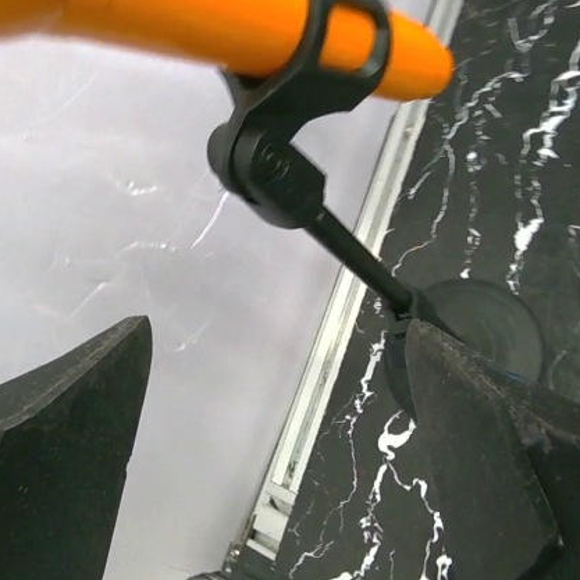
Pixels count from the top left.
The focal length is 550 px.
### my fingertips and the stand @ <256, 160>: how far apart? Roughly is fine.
2 in.

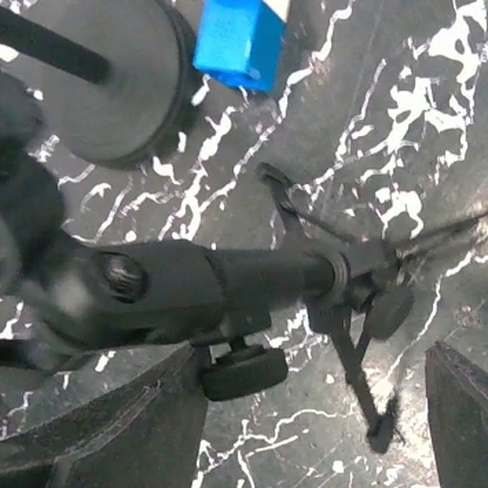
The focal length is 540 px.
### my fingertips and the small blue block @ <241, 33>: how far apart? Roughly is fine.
8 in.

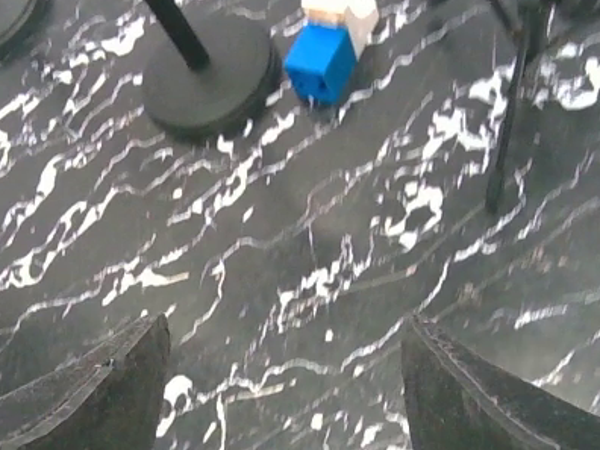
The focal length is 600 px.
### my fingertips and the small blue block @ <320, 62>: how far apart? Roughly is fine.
11 in.

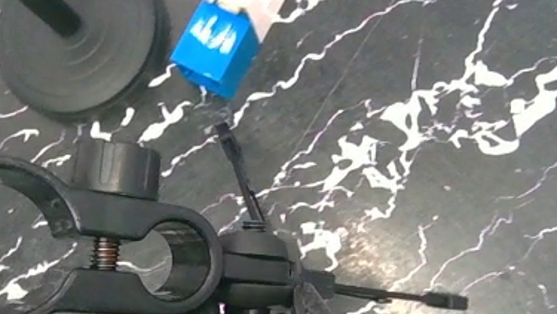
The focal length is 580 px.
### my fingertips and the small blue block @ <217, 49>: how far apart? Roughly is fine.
8 in.

